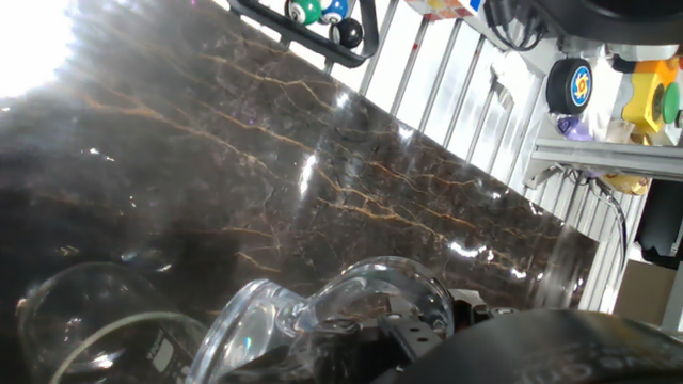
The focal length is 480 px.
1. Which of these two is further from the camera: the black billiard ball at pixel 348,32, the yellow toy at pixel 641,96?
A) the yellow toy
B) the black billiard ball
A
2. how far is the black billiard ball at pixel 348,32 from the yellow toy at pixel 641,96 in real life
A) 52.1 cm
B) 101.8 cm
A
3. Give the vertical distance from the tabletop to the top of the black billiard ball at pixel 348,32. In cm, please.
1.7 cm
